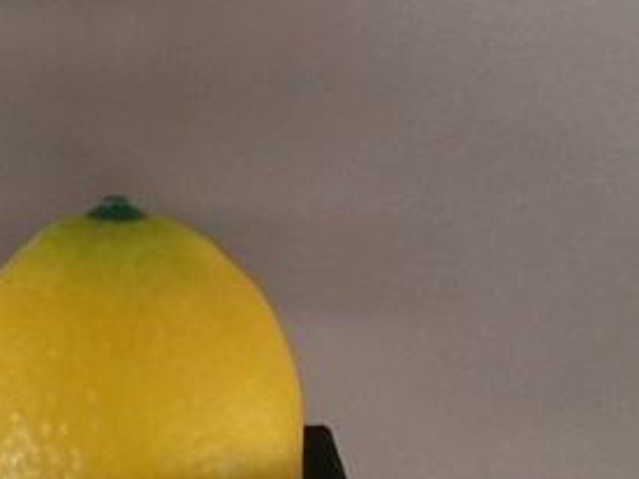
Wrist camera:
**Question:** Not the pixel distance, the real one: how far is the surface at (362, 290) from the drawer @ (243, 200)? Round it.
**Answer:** Not in the image.

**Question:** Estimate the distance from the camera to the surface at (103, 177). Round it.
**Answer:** 23 cm.

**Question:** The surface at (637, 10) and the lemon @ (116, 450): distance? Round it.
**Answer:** 17 cm.

